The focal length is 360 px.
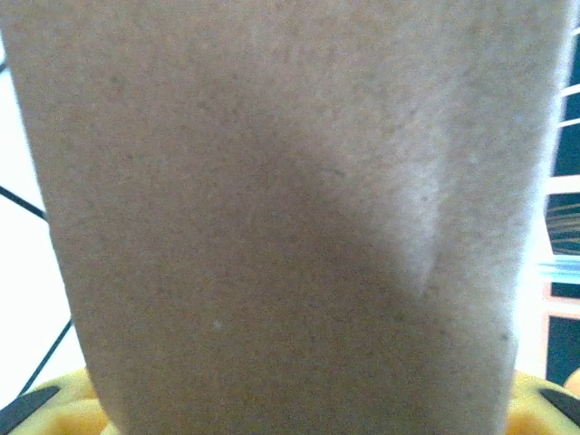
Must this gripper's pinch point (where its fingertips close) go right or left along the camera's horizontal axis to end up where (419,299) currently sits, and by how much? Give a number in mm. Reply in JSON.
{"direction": "right", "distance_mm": 18}

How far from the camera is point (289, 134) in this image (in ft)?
0.161

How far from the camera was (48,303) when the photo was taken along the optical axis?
188mm

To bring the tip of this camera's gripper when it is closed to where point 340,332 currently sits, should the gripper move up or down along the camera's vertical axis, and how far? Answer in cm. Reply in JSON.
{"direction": "up", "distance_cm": 1.7}

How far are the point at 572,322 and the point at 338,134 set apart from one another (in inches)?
34.76

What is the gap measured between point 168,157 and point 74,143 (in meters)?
0.014

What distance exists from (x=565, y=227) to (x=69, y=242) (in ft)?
2.739

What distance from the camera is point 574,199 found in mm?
611

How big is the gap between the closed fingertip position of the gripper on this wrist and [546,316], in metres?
0.845

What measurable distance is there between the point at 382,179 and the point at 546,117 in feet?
0.073

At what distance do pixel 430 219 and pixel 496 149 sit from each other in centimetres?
1.2

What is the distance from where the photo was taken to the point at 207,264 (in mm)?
55

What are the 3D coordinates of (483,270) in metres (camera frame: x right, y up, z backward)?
(0.028, -0.007, -0.052)

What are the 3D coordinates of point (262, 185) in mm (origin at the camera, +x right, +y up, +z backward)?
(-4, 5, -51)

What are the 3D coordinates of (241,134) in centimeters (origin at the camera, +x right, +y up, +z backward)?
(-0.6, 1.2, -5.0)

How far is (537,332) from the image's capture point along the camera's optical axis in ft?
2.369

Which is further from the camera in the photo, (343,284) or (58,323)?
(58,323)

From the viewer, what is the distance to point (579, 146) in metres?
0.525

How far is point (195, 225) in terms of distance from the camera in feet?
0.176

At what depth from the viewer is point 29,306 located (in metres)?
0.182

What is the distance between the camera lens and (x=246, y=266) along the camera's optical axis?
5.4 cm

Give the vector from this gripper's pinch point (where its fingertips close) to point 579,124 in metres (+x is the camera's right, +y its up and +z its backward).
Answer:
(0.408, 0.168, -0.405)

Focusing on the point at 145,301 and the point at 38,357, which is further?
the point at 38,357

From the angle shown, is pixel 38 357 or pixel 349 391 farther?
pixel 38 357
